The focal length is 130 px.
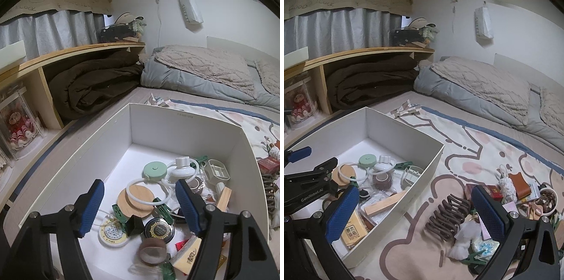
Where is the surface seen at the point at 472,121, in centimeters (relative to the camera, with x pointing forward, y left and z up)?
(64.6, -24.7, 9.7)

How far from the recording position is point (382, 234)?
170 millimetres

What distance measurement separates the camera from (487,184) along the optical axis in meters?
0.329

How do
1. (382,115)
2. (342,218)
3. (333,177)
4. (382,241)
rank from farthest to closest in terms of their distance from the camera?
(382,115)
(333,177)
(382,241)
(342,218)

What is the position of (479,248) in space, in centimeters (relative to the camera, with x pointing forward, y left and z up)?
(17.0, -10.9, -19.9)

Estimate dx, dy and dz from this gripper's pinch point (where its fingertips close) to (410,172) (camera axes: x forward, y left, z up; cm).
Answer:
(19.1, 2.5, -3.4)

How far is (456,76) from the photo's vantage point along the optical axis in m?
0.732

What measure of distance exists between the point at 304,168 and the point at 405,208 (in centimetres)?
28.0

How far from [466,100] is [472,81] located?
133mm

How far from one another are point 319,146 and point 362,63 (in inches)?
16.95

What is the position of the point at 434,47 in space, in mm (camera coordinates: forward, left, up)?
(1042, -116, 882)

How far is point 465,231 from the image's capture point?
7.36 inches

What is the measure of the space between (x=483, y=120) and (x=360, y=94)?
62.9 cm

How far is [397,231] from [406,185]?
0.109m

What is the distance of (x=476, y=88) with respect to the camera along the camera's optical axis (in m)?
0.711

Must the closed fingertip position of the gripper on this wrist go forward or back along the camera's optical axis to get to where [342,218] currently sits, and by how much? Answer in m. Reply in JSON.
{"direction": "back", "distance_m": 0.060}

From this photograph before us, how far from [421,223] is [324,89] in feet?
1.997

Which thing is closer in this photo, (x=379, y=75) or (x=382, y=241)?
(x=382, y=241)

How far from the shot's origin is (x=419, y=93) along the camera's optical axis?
84.9 cm

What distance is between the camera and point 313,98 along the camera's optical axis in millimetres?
448

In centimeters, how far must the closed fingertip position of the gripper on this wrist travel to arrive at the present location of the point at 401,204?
8.3

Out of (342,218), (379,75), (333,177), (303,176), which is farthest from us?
(379,75)

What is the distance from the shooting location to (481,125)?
0.630 metres

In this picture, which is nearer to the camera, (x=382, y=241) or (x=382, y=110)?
(x=382, y=241)

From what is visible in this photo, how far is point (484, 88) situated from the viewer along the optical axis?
0.699 metres

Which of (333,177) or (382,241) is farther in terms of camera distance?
(333,177)

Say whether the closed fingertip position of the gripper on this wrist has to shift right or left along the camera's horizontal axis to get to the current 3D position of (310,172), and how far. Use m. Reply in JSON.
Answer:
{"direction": "left", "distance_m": 0.138}
